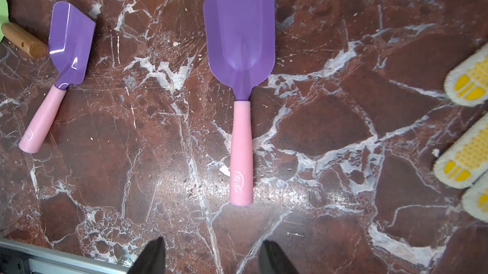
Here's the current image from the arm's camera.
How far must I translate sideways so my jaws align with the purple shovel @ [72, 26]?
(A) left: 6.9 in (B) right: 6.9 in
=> (A) left: 6.9 in
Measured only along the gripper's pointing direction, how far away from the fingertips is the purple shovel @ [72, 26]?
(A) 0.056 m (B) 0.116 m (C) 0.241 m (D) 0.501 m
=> (C) 0.241 m
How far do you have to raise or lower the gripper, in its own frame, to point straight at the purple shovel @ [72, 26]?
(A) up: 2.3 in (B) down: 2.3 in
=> (A) up: 2.3 in
